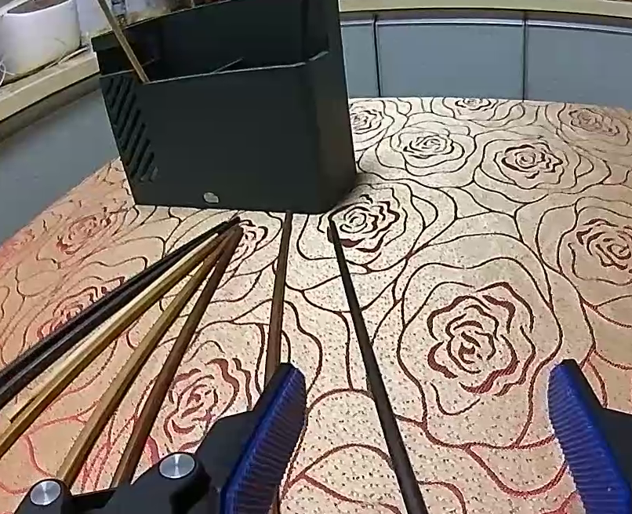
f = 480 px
How long would a straight line from the rose-patterned table at 589,225 to the dark holder at 244,131 be in centimeters? Just the number.
25.3
Tell me the distance from the viewpoint to the spot at pixel 116,373. Answer in centimeters. Just the number.
24.9
depth of the spot at pixel 35,369
Answer in centimeters. Just the number.
25.7
